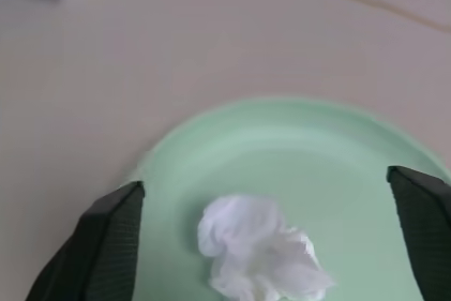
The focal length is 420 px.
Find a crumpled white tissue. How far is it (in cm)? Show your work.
Position in the image: (257, 270)
Endpoints: (210, 282), (327, 273)
Apparent size = √((327 − 210)² + (282 − 273)²) = 117 px
True size ≈ 5.7 cm
Distance = focal length × true size / apparent size = 420 × 5.7 / 117 = 20.5 cm
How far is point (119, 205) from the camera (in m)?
0.106
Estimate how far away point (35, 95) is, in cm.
26.8
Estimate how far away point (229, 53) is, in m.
0.317
